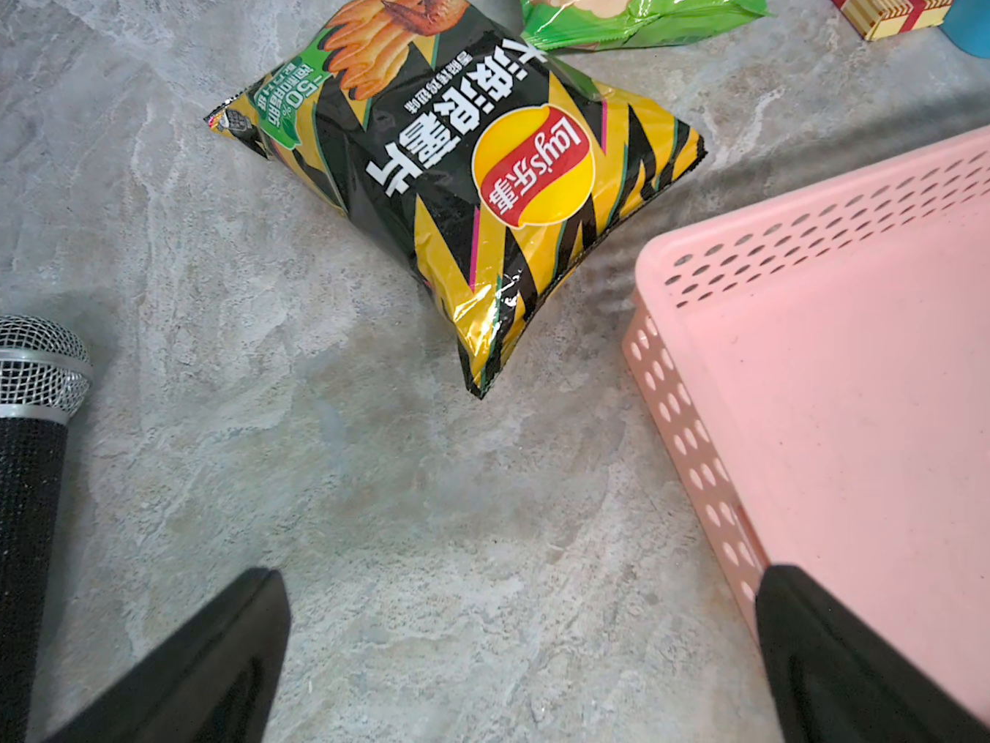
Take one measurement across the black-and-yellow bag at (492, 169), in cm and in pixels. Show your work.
Real size ≈ 18.3 cm
Edge pixels: (336, 12), (581, 259)
Apparent size = √((581 − 336)² + (259 − 12)²) = 348 px
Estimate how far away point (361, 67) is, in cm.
24.4
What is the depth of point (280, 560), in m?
0.216
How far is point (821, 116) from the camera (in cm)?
33.4
